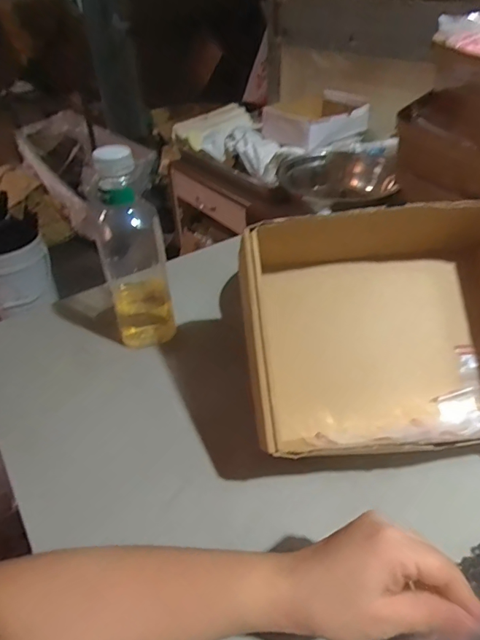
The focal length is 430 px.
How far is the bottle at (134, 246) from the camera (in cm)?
55.1
